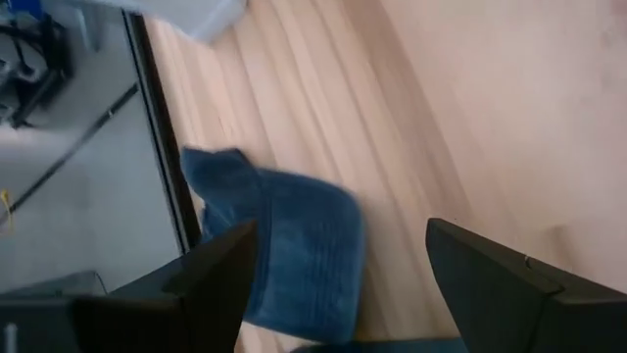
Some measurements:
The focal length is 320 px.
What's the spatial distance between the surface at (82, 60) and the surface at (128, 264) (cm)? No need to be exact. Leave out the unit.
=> 155
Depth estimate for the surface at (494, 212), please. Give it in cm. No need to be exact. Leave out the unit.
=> 21
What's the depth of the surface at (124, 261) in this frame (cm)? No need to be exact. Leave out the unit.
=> 200
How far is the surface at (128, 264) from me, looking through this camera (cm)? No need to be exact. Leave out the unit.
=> 198
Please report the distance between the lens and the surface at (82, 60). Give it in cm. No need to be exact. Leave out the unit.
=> 232
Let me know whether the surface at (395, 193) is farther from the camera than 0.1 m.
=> Yes.
